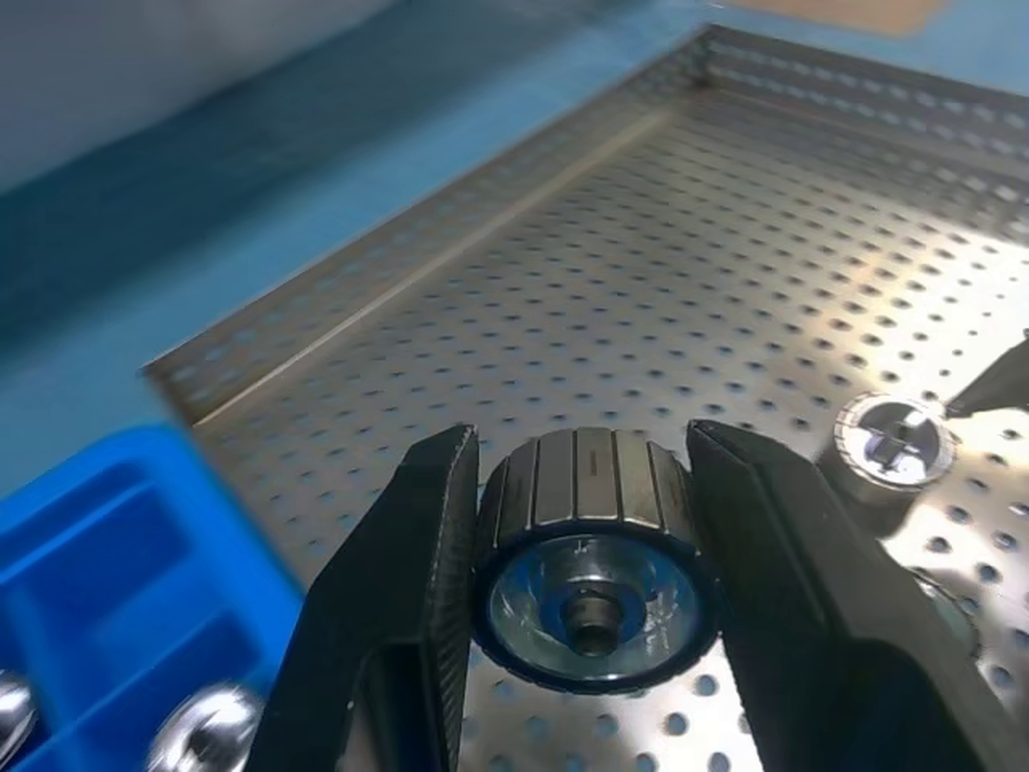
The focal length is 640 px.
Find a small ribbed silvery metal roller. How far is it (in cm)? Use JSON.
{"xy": [595, 583], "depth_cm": 7.9}
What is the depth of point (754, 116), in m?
0.403
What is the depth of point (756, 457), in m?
0.078
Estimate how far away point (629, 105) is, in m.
0.401
